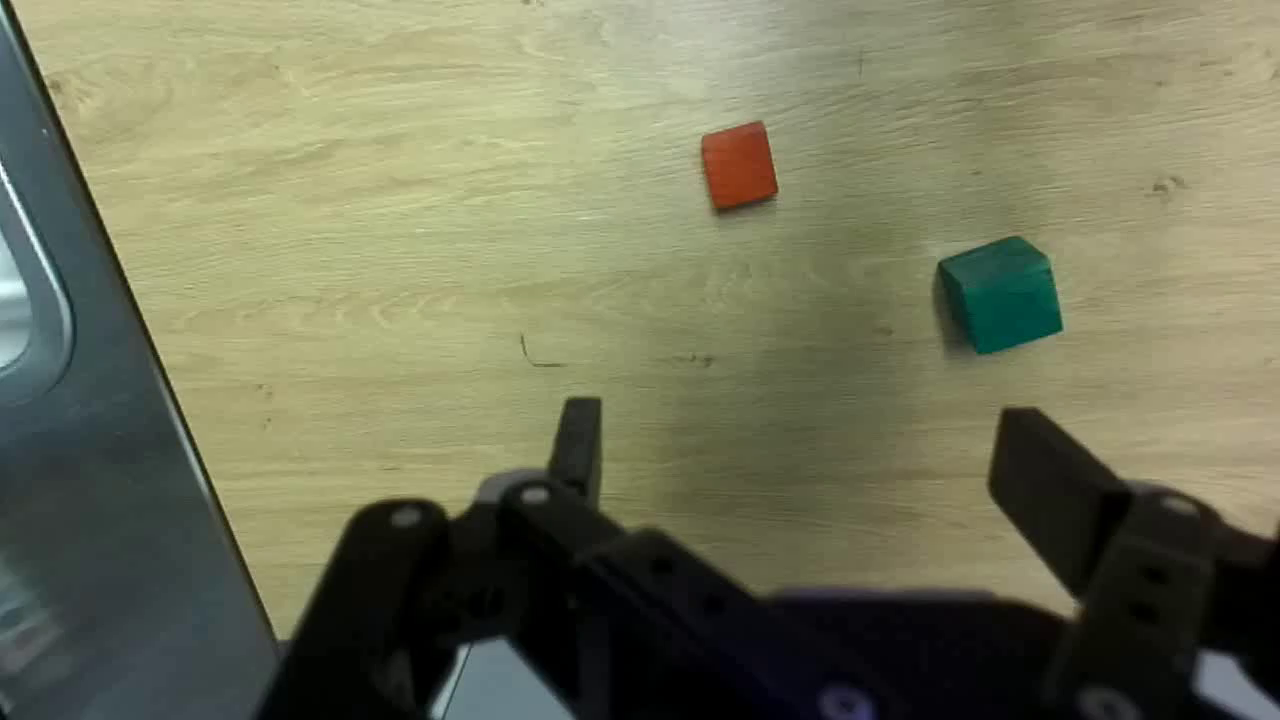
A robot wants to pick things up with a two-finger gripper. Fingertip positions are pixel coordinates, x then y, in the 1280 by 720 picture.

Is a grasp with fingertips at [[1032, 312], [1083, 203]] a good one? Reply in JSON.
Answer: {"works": false, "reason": "finger_hits_object"}

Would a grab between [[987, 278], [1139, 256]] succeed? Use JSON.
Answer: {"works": false, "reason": "finger_hits_object"}

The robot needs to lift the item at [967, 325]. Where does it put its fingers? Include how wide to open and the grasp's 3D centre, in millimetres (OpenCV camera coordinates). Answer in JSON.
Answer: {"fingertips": [[922, 305], [1069, 274]], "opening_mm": 88, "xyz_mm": [221, -46, 463]}

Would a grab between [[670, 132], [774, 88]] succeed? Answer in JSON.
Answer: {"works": false, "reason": "slips"}

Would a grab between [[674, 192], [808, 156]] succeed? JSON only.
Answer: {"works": true}

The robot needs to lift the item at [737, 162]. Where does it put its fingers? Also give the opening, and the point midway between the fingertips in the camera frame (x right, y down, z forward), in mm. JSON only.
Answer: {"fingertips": [[689, 173], [786, 147]], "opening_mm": 60, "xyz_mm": [56, -124, 449]}

